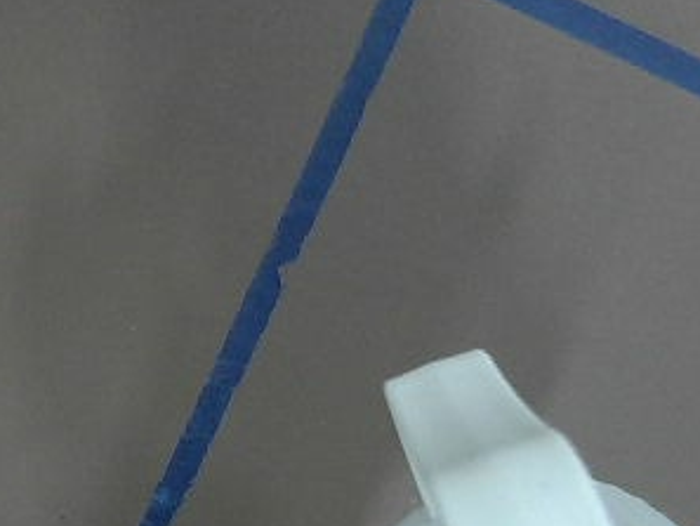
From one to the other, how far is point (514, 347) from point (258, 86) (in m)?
0.11

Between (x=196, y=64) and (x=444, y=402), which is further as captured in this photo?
(x=196, y=64)

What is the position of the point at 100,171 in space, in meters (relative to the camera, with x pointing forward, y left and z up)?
(0.323, 0.074, 0.027)

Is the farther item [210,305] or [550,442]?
[210,305]

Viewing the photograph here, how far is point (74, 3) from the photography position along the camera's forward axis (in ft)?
1.03

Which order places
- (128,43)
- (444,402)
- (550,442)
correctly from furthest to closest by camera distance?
(128,43), (444,402), (550,442)

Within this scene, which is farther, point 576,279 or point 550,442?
point 576,279

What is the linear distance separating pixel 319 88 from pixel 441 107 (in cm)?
3.7

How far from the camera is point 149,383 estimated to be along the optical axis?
1.094 ft

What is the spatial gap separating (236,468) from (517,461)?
0.19m

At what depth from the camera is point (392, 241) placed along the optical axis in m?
0.33

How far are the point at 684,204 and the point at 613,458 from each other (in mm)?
83

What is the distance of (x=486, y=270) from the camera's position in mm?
339

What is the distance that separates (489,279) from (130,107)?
120 mm

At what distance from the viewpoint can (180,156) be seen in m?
0.33

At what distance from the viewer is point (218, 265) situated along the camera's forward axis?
33.0cm

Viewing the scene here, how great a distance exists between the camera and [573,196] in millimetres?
338

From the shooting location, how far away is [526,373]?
0.34 m

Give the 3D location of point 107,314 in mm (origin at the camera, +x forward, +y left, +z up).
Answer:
(329, 74, -16)

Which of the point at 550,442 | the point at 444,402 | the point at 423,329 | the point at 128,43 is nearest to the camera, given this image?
the point at 550,442

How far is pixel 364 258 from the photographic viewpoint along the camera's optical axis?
1.097ft

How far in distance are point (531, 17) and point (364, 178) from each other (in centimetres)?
6.7

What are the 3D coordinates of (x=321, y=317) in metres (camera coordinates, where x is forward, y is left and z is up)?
(0.336, 0.009, -0.017)
